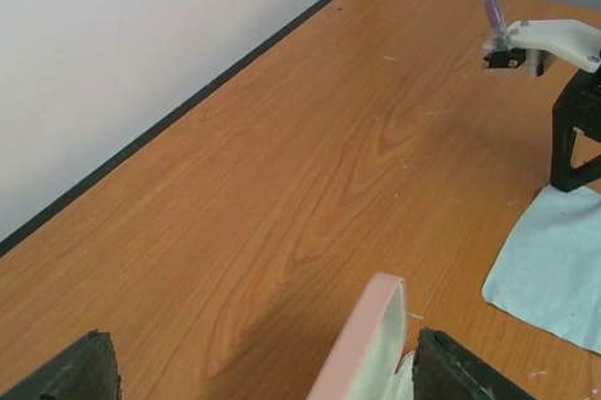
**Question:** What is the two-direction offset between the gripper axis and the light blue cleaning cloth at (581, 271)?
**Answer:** right 213 mm, down 122 mm

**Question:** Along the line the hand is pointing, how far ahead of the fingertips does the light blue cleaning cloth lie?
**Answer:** ~206 mm

